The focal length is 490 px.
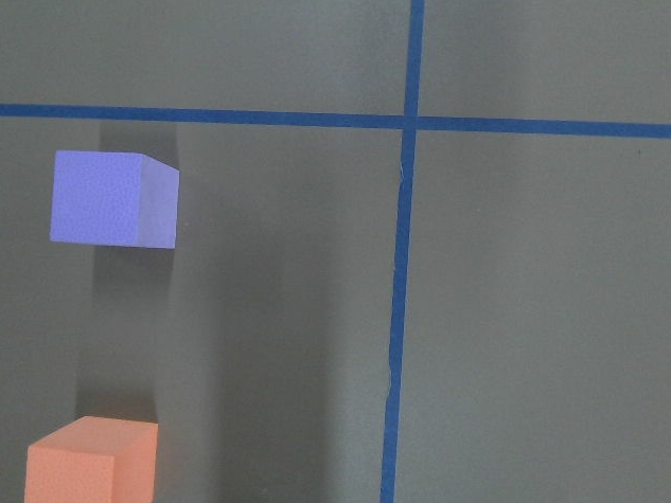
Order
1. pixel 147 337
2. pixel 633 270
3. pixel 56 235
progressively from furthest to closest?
pixel 147 337
pixel 633 270
pixel 56 235

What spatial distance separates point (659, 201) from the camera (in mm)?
348

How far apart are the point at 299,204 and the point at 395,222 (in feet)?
0.243

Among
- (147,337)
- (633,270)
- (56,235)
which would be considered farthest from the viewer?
(147,337)

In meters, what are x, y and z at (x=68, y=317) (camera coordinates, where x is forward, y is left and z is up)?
(0.385, 0.210, -0.052)

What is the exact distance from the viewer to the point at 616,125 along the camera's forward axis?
0.351 m

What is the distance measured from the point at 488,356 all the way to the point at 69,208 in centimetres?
30.8

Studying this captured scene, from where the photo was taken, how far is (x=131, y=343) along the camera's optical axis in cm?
38.0

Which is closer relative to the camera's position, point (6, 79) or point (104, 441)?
point (104, 441)

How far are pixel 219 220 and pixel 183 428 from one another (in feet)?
0.531

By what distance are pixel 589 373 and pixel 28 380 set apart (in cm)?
42.9

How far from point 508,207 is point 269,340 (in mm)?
203

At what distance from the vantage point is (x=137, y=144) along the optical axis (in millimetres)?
382

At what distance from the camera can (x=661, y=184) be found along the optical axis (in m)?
0.348

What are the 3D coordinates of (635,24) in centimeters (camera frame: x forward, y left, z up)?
(35.0, -21.7, 16.4)

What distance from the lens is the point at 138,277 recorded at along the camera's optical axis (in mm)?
380

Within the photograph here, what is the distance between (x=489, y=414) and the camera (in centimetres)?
35.7

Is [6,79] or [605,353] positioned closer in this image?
[605,353]

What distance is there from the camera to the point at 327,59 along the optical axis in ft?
1.213

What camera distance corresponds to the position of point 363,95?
0.367 m

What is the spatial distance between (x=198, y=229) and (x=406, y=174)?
16.4 cm

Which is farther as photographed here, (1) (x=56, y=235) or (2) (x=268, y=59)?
(2) (x=268, y=59)

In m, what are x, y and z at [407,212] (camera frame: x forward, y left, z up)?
(0.364, -0.054, 0.029)
